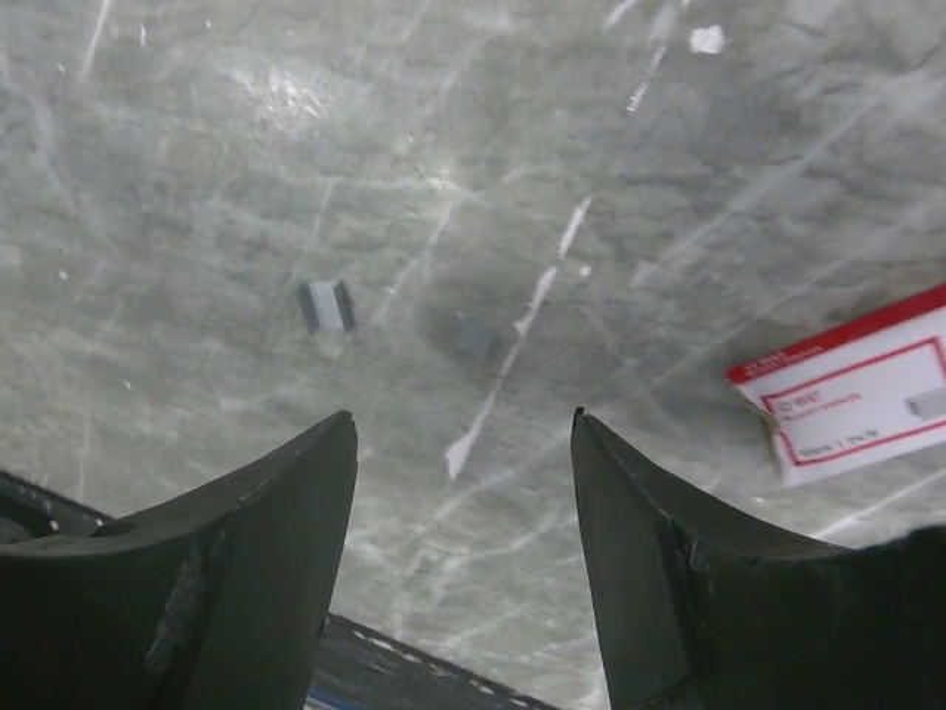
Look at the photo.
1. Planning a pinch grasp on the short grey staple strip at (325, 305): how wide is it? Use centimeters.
My estimate is 1.7 centimeters.
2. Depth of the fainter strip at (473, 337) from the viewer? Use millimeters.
Close to 177 millimeters.
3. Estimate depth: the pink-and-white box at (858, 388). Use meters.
Looks like 0.149 meters.
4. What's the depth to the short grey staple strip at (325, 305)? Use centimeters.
Its depth is about 18.1 centimeters.
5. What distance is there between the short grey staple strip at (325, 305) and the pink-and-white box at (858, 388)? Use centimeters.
Straight line: 15.1 centimeters.
